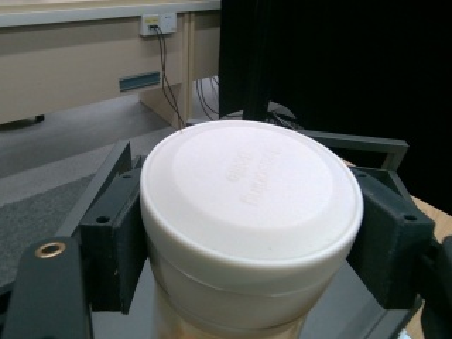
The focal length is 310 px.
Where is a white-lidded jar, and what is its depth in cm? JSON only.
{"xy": [252, 199], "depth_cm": 7.1}
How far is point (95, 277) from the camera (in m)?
0.07
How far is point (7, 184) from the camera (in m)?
1.53
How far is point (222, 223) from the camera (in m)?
0.07
